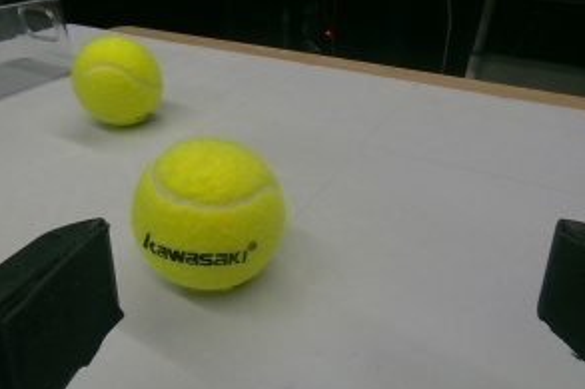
gripper opening for the tennis ball at pixel (x=208, y=196) ... 62 mm
the tennis ball at pixel (x=208, y=196) depth from viewpoint ... 166 mm
